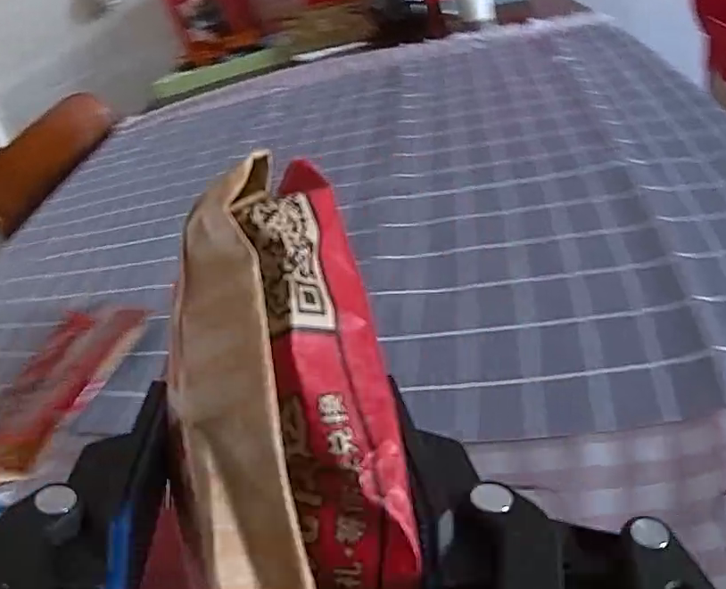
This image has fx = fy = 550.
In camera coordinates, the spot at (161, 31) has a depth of 1.14 m.
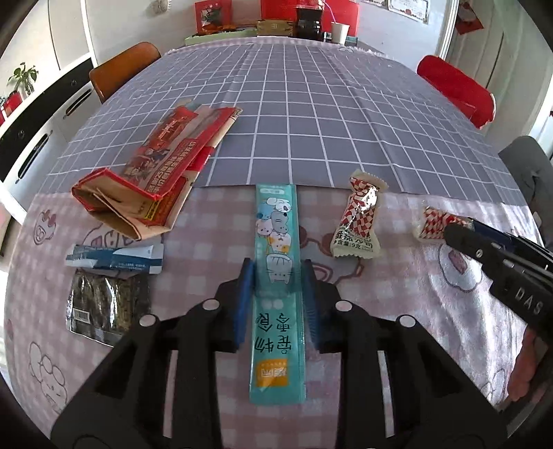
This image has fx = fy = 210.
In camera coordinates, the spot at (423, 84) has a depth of 0.40 m.
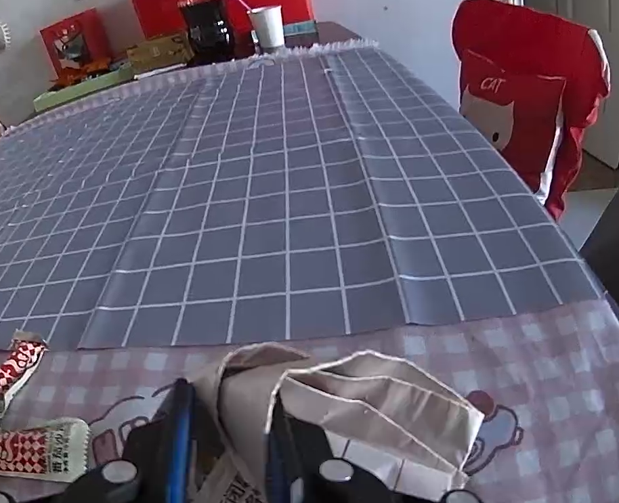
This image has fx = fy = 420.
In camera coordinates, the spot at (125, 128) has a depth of 0.56 m.
